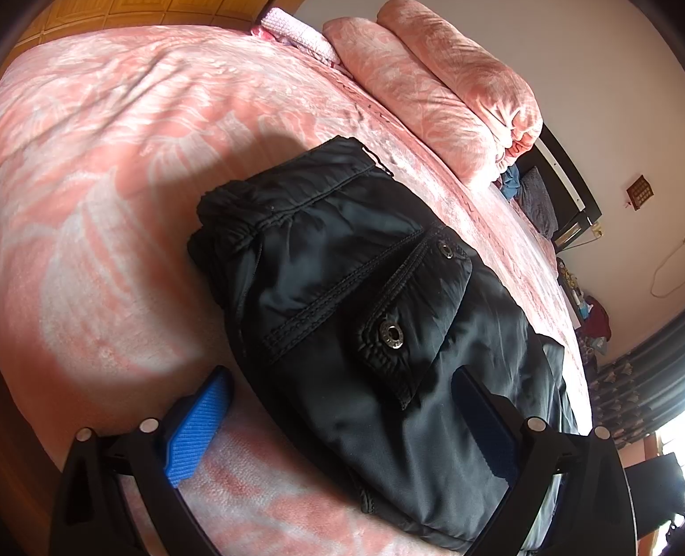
How far apart are pixel (240, 473) and pixel (445, 117) in real space, point to point? No need to be exact.
=> 0.69 metres.
Compute the norm of the vector from pixel (445, 237) to pixel (508, 408). No need to be exact.
=> 0.12 metres.
How much larger is the depth of pixel (445, 237) than that of pixel (240, 473)? No need to be exact.
=> 0.09 metres.
From this vantage point, how far off is pixel (128, 295)? No need to be exact.
=> 0.08 metres.
